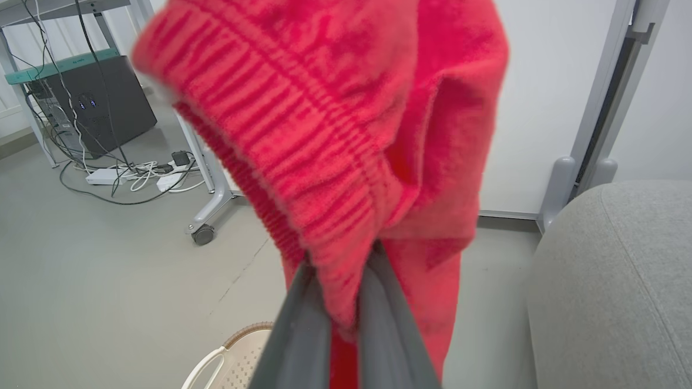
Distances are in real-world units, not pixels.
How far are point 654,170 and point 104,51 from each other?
2.44m

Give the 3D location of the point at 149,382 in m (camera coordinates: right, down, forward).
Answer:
(-0.397, 0.381, 0.560)

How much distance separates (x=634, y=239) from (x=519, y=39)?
40.7 cm

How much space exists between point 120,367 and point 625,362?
841 millimetres

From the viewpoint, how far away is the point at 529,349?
1.743 feet

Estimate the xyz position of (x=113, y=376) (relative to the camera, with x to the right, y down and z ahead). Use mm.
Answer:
(-488, 384, 577)

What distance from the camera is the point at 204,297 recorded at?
2.374 feet

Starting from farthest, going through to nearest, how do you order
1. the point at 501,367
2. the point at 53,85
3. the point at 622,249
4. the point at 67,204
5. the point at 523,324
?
the point at 53,85 > the point at 67,204 > the point at 523,324 > the point at 501,367 > the point at 622,249

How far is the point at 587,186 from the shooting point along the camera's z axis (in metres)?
0.63

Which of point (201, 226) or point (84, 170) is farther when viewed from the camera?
point (84, 170)

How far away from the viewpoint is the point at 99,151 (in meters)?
1.54

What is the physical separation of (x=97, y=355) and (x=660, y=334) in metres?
0.94

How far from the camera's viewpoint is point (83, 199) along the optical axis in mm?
1211

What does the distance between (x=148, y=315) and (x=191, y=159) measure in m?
0.86

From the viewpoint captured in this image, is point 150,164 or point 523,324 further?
point 150,164

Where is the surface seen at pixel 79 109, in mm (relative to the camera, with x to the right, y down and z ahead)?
(-1380, -441, 1434)

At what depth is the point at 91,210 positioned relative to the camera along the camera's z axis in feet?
3.73

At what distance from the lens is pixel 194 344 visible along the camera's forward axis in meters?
0.62

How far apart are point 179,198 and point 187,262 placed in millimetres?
405

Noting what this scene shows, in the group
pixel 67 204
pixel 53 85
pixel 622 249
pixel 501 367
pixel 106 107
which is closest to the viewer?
pixel 622 249

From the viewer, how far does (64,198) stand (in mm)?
1252

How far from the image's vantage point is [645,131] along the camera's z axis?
542 mm

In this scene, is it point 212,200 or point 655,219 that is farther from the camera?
point 212,200
